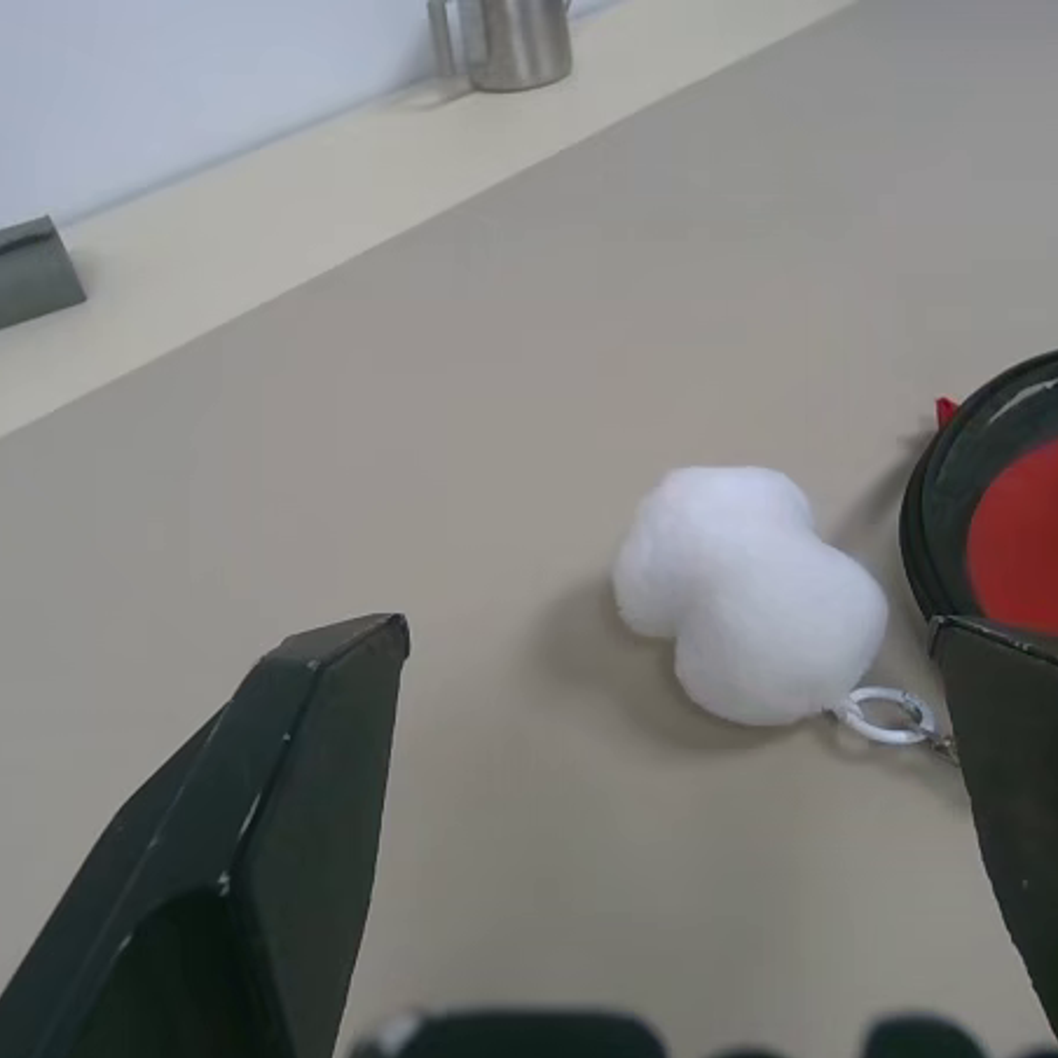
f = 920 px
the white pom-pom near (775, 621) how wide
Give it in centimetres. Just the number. 4.1
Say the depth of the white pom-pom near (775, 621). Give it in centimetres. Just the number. 19.4
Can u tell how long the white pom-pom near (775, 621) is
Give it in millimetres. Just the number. 63
